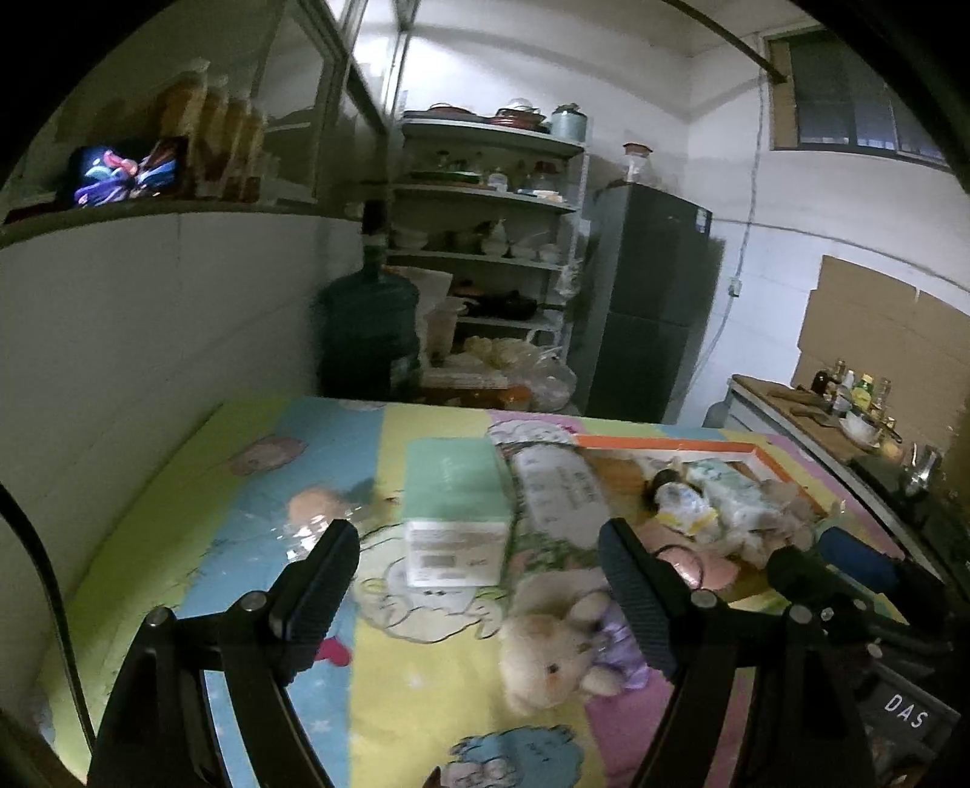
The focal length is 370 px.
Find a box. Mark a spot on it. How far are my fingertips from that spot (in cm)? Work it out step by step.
Where the fingertips would meet: at (481, 519), depth ≈ 13.1 cm
Box: at (459, 496), depth ≈ 22.1 cm
Forward = object depth - fingertip depth = 22.1 - 13.1 = 9.0 cm
Right of the fingertips ≈ -1.3 cm
Down from the fingertips ≈ 1.0 cm
Straight-line distance = √(forward² + right² + down²) = √(9.0² + (-1.3)² + 1.0²) = 9.1 cm
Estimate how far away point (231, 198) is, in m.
0.356
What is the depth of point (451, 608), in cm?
21.8
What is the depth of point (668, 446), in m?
0.398
